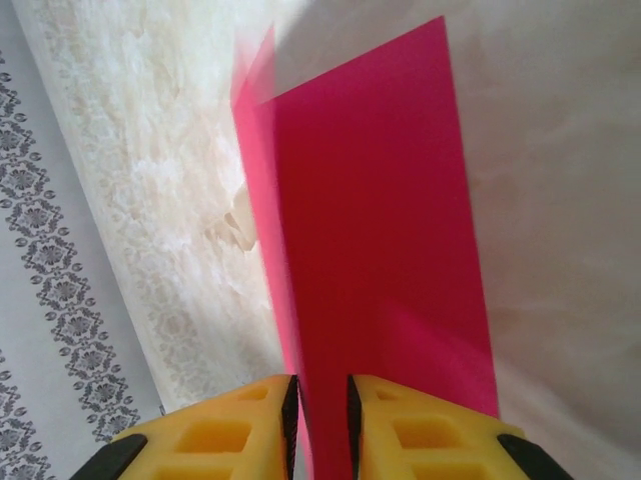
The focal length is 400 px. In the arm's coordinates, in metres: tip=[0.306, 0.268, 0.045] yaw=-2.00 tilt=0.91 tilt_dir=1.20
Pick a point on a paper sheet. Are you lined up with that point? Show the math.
Paper sheet: at (381, 221)
Where the gripper would land if lowered straight down: (412, 336)
Error right in the image ≈ -0.015 m
Error up in the image ≈ 0.030 m
Image right, in the arm's axes = (cos(yaw), sin(yaw)) = (cos(-2.00), sin(-2.00)) = (-0.416, -0.909)
Image up, in the arm's axes = (-sin(yaw), cos(yaw)) = (0.909, -0.416)
Move = error right × image right + error up × image up = -0.015 × (-0.416, -0.909) + 0.030 × (0.909, -0.416) = (0.034, 0.001) m
New position = tip + move = (0.306, 0.268) + (0.034, 0.001) = (0.340, 0.269) m
Length of the move = √(0.034² + 0.001²) = 0.034 m
Lined up (within 0.02 m)? 0.034 ≥ 0.02, so no
